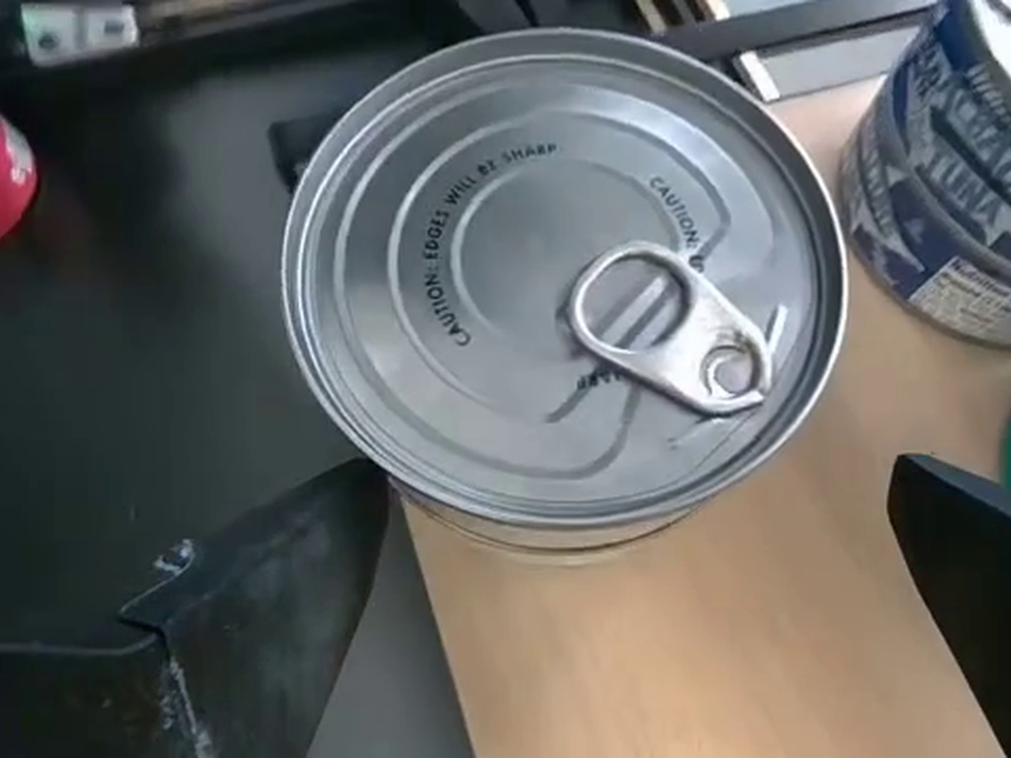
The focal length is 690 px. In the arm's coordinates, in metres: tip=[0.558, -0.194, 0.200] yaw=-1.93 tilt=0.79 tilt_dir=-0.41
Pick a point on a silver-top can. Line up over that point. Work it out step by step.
Silver-top can: pixel (561, 295)
Spot straight below the gripper: (657, 493)
Gap right in the image ~ -0.016 m
Gap up in the image ~ 0.025 m
Image right, in the arm's axes = (cos(yaw), sin(yaw)) = (cos(-1.93), sin(-1.93)) = (-0.352, -0.936)
Image up, in the arm's axes = (-sin(yaw), cos(yaw)) = (0.936, -0.352)
Move = gap right * image right + gap up * image up = -0.016 * (-0.352, -0.936) + 0.025 * (0.936, -0.352) = (0.029, 0.006) m
Goal = tip + move = (0.558, -0.194) + (0.029, 0.006) = (0.587, -0.188) m
Distance to move = sqrt(0.029**2 + 0.006**2) = 0.030 m
Lined up to begin with (within 0.02 m)? 0.030 >= 0.02, so no
